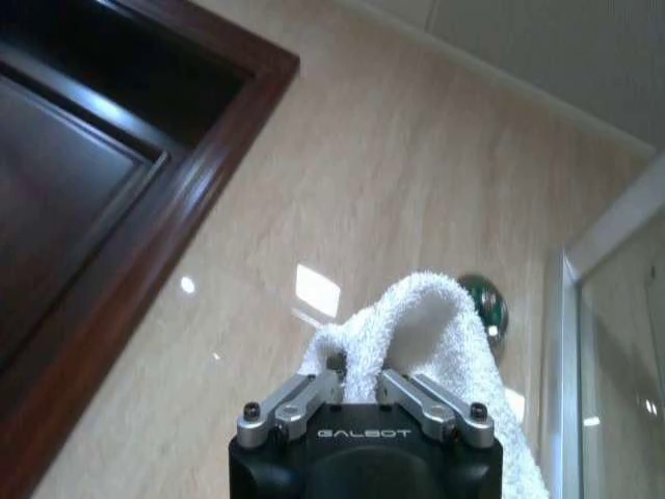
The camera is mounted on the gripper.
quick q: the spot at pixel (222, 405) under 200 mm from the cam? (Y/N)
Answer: N
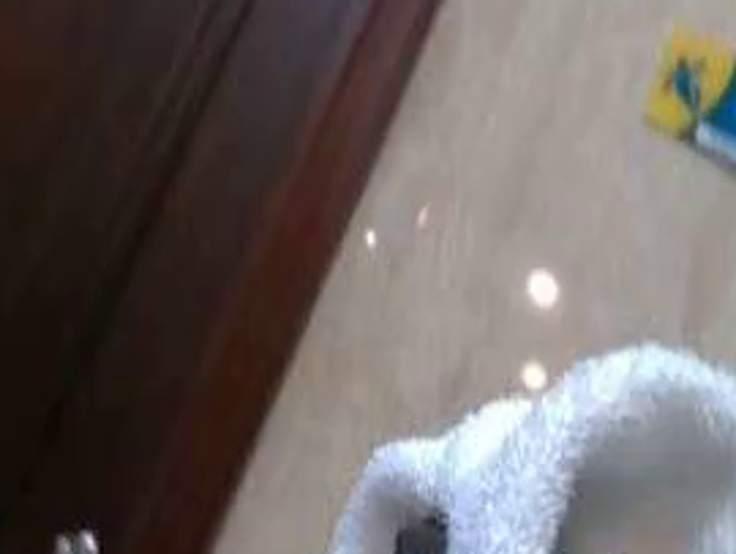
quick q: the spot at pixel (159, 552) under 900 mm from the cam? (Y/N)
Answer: Y
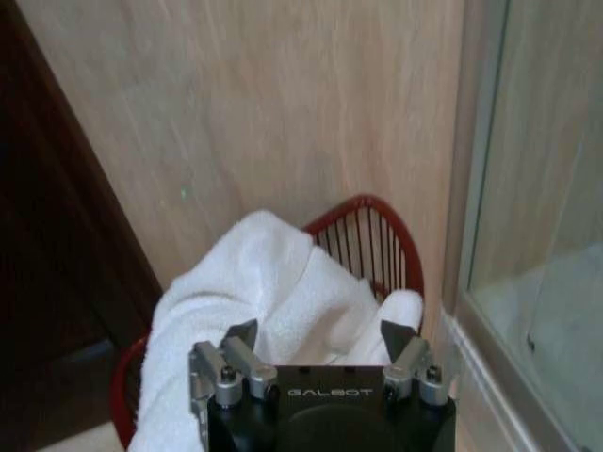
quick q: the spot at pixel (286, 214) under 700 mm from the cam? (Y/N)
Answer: Y
